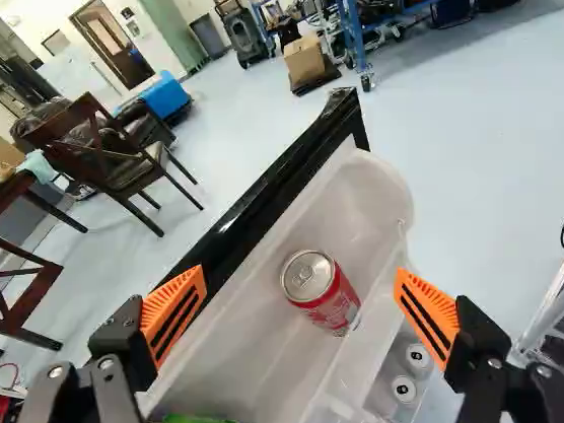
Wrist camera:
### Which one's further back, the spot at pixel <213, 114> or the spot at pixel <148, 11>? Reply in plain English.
Of the spot at pixel <213, 114> and the spot at pixel <148, 11>, the one with the larger depth is the spot at pixel <148, 11>.

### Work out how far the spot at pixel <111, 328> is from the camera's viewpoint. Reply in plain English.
From the viewpoint of this photo, the spot at pixel <111, 328> is 0.11 m away.

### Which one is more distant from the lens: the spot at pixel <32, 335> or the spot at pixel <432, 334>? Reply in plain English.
Seen from the camera, of the spot at pixel <32, 335> and the spot at pixel <432, 334> the further one is the spot at pixel <32, 335>.

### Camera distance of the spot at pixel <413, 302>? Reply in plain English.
The spot at pixel <413, 302> is at a depth of 0.15 m.

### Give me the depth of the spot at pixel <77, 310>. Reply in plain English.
The estimated depth of the spot at pixel <77, 310> from the camera is 1.69 m.

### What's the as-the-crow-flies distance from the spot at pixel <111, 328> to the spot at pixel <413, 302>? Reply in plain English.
The estimated distance from the spot at pixel <413, 302> to the spot at pixel <111, 328> is 0.16 m.

